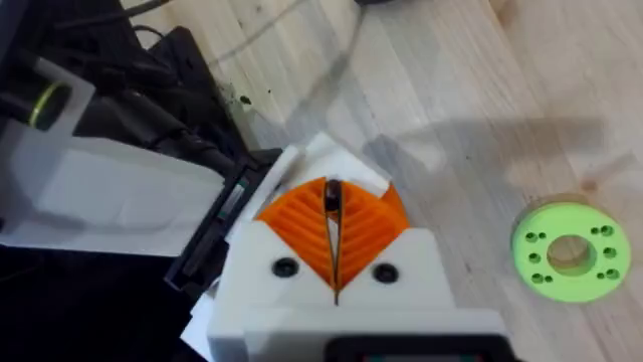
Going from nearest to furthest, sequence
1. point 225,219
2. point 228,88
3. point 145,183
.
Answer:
1. point 145,183
2. point 225,219
3. point 228,88

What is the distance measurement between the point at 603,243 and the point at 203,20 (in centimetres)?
46.0

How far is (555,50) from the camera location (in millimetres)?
325

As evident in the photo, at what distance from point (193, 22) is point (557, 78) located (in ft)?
1.266

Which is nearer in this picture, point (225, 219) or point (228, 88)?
point (225, 219)

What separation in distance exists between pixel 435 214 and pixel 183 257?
249mm

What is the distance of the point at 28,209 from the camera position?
0.504ft

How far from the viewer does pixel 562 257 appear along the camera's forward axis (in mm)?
342

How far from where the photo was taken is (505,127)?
344 mm

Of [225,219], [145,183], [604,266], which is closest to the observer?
[145,183]

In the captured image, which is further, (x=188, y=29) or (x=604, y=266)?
(x=188, y=29)

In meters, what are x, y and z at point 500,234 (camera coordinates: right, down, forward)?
(0.170, 0.057, 0.357)

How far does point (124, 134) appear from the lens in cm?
22.9

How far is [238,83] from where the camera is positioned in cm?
42.1

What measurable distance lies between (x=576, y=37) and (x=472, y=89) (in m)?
0.092

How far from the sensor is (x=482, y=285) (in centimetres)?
36.8

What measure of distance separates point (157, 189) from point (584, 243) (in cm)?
35.8

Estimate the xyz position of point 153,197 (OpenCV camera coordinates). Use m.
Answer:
(-0.089, 0.011, 0.189)

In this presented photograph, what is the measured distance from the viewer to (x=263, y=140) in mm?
420

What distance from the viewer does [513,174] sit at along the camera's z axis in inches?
13.66

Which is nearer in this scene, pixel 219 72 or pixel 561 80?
pixel 561 80

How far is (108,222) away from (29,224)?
0.031m

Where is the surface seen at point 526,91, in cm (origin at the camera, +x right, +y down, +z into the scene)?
(18.4, -7.8, 33.6)
